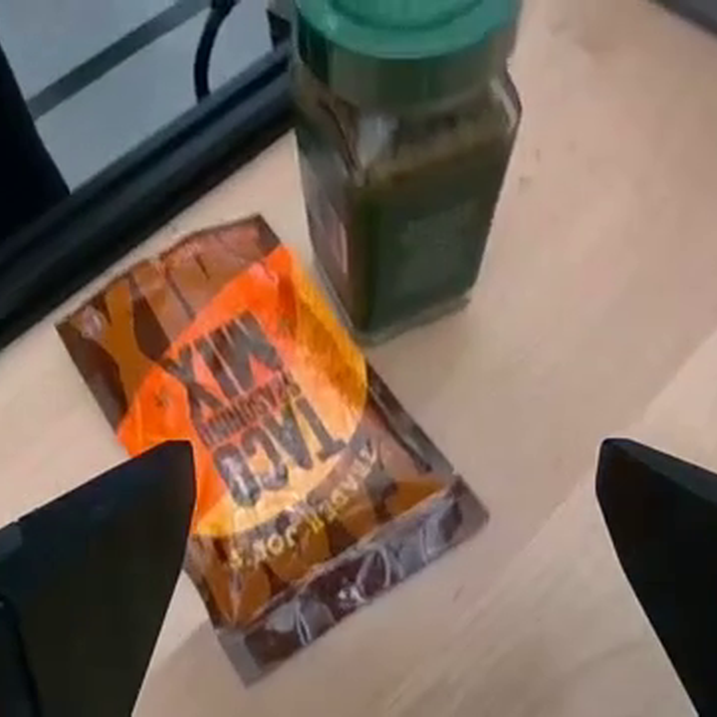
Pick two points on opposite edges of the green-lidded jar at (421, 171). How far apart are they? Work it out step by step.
Physical size: about 4.9 cm
Opposite edges: (301, 171), (504, 171)
Apparent size = 504 - 301 = 203 px
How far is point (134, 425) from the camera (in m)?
0.19
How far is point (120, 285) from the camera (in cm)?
20.5
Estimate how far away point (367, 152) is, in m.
0.13
